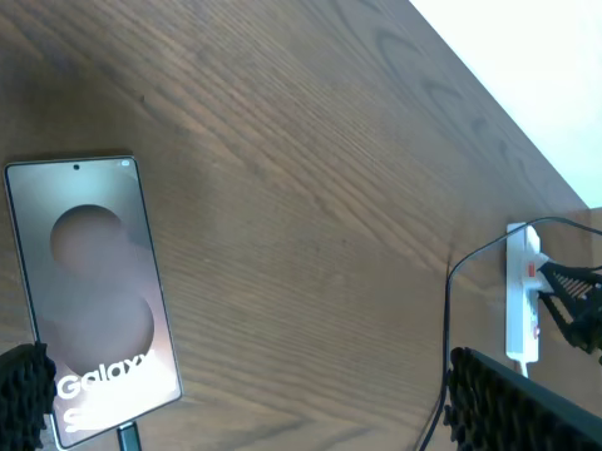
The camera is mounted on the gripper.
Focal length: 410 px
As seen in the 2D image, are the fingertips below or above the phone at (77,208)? below
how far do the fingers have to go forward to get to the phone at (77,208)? about 5.9 inches
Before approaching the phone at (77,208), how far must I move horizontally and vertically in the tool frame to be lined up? 4.2 inches left and 0.9 inches down
